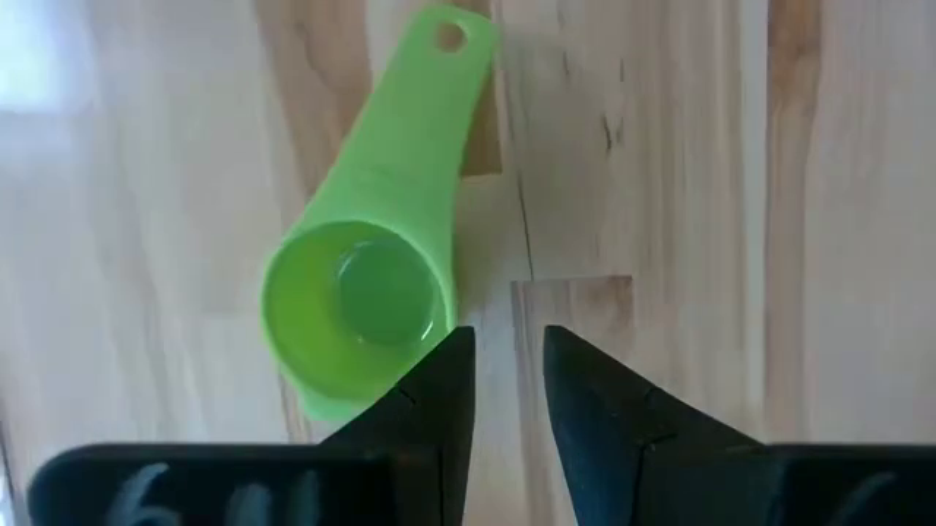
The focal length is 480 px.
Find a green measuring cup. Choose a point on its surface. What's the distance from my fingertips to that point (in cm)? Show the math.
Where the fingertips would meet: at (514, 350), depth ≈ 11.0 cm
Green measuring cup: at (359, 284), depth ≈ 18.0 cm
Forward = object depth - fingertip depth = 18.0 - 11.0 = 7.0 cm
Right of the fingertips ≈ -5.3 cm
Down from the fingertips ≈ -1.3 cm
Total distance = √(forward² + right² + down²) = √(7.0² + (-5.3)² + (-1.3)²) = 8.9 cm
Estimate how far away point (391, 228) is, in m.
0.145
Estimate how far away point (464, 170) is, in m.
0.172
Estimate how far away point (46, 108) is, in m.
0.194
